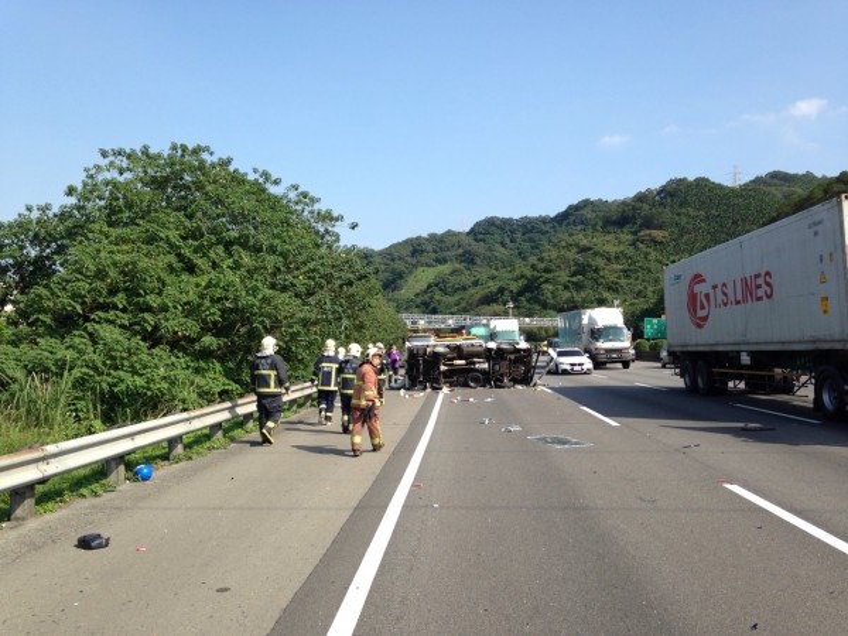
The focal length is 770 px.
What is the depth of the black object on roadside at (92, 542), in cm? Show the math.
Endpoints: (76, 541), (109, 541)
Physical size: about 28.9 cm
Size in pixels = 109 - 76 = 33 px
Depth = focal length * physical size / size in pixels = 770 * 28.9 / 33 = 674.3 cm
